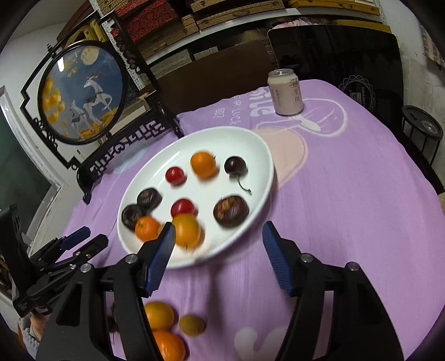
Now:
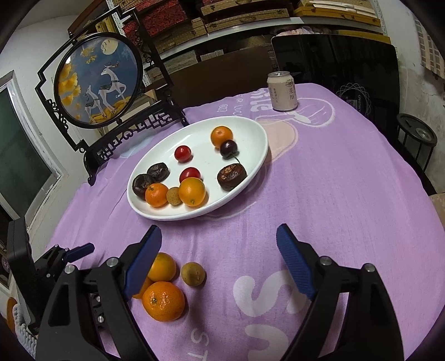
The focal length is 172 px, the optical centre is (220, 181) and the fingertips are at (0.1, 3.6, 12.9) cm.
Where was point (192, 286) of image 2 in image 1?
[191, 335]
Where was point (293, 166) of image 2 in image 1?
[304, 195]
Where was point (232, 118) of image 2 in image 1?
[229, 130]
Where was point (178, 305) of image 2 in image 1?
[177, 357]
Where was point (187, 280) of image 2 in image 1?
[185, 332]
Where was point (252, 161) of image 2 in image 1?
[256, 188]
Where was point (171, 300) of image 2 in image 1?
[170, 353]
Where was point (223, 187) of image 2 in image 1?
[220, 225]
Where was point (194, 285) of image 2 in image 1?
[193, 335]
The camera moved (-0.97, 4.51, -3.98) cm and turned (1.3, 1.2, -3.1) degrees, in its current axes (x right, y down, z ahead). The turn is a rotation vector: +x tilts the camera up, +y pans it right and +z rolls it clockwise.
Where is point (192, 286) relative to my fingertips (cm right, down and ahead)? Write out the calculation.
Match in image 1: (191, 335)
Lens distortion: too large to triangulate
Depth by eye ≈ 14.8 cm
Right of the camera ≈ -2.9 cm
Down from the camera ≈ 10.6 cm
From the fingertips = (right, down, depth) - fingertips = (-2.9, 10.6, 14.8) - (0.1, 3.6, 12.9) = (-3.0, 7.0, 1.9) cm
Would the fingertips close on that exact spot? no
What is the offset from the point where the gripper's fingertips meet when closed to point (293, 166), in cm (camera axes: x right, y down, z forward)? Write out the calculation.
Match in image 1: (304, 195)
Lens distortion: small
With the camera's turn undone = (304, 195) rotated by (-1.3, -1.2, 3.1) degrees = (299, 203)
Disparity in y = 203 - 166 = 37 px
Pixels from centre = 203 - 181 = 22 px
Depth = (focal length × move down - pixels from centre × move ahead) / disparity = (172 × 4.51 - 22 × (-3.98)) / 37 = (775.72 - (-87.56)) / 37 = 863.28 / 37 = 23.3 cm
Right of the camera ≈ 10.6 cm
Down from the camera ≈ -2.1 cm
From the fingertips = (right, down, depth) - fingertips = (10.6, -2.1, 23.3) - (0.1, 3.6, 12.9) = (10.5, -5.7, 10.4) cm
Would the fingertips close on that exact spot? no
